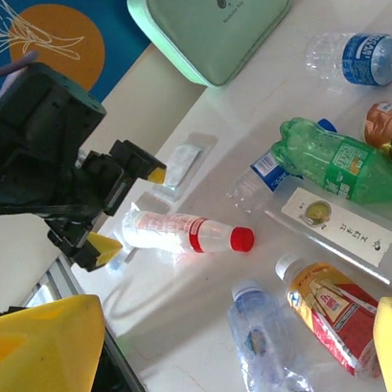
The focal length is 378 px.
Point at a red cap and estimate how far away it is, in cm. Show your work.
Location: (242, 239)
Opposite edges: (242, 227), (242, 251)
Apparent size = 251 − 227 = 24 px
True size ≈ 2.9 cm
Distance = focal length × true size ÷ apparent size = 378 × 2.9 ÷ 24 = 45.7 cm
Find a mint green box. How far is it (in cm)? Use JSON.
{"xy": [212, 3], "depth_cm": 65.2}
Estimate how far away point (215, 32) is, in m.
0.672
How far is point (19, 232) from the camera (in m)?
0.693
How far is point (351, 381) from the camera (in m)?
0.327
